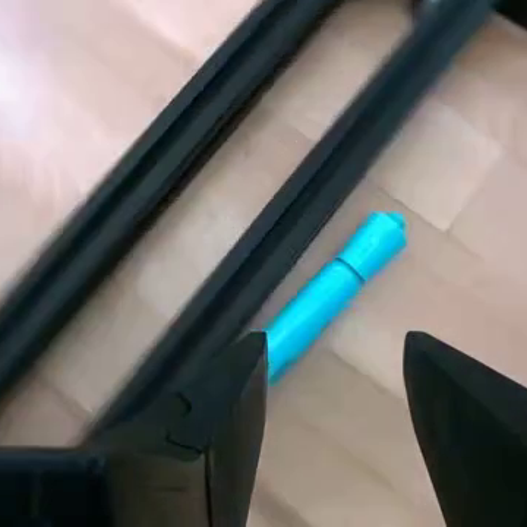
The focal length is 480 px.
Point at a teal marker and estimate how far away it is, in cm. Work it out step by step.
Pixel: (335, 293)
Endpoints: (314, 277), (346, 307)
Span in pixels = √((346 − 314)² + (307 − 277)²) = 44 px
Real span ≈ 1.6 cm
Distance = focal length × real span / span in pixels = 480 × 1.6 / 44 = 17.5 cm
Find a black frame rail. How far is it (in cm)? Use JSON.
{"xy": [296, 218], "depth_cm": 17.7}
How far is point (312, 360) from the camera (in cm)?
18.4
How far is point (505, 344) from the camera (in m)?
0.185
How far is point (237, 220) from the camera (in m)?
0.196
